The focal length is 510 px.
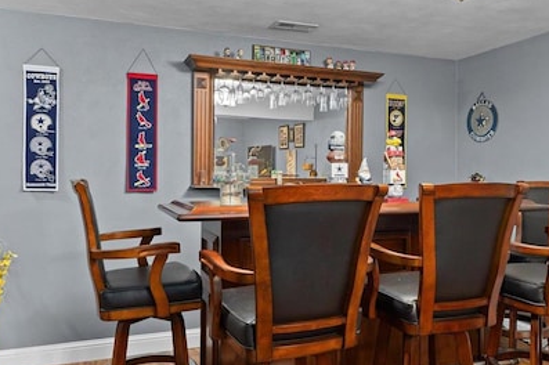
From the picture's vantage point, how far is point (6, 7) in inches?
135

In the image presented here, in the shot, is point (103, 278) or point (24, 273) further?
point (24, 273)

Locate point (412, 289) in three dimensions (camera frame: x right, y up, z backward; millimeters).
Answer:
(580, -448, -2113)

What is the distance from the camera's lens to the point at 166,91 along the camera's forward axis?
3.84 m

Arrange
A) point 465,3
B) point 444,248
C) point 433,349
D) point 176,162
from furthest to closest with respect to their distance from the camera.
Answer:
point 176,162
point 465,3
point 433,349
point 444,248

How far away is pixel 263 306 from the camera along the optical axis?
5.47 ft

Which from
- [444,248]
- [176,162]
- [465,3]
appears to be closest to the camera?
[444,248]

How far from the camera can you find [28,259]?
11.7 ft

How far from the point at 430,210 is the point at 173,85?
2562 mm

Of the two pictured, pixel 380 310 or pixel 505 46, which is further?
pixel 505 46

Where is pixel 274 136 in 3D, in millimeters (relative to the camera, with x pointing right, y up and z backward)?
(3, 374, -4068)

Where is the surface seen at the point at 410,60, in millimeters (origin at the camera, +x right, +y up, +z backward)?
(1254, 1131, -4596)

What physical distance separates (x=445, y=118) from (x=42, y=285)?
367cm

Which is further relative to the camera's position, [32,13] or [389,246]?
[32,13]

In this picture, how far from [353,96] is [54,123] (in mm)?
2347

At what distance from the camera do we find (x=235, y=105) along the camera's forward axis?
3.98 m

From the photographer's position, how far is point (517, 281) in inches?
93.6

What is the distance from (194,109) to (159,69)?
39 cm

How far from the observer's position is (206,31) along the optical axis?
12.8 ft

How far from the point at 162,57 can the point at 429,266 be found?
2.72 m

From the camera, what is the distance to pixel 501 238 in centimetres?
196

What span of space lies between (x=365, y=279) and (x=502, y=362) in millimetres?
1755

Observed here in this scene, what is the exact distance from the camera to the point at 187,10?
3.41 meters
